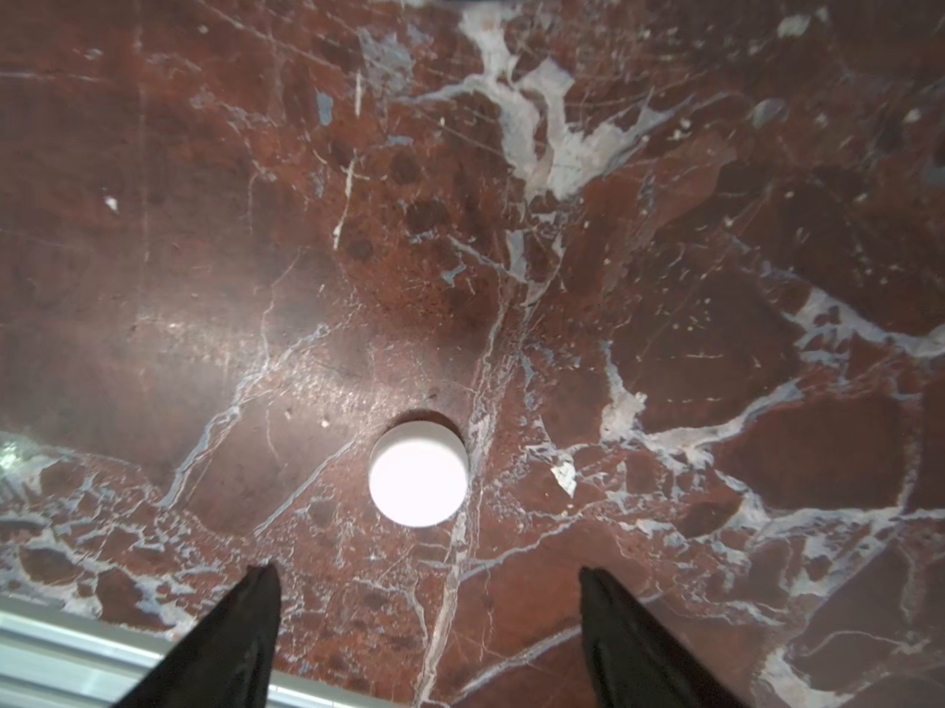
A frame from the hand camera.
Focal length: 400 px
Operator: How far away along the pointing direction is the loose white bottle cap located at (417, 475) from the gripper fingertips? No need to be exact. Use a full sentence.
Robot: The axial distance from the jaws to the loose white bottle cap located at (417, 475) is 2 inches.
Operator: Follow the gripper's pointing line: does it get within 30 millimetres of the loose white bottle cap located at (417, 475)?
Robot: Yes.
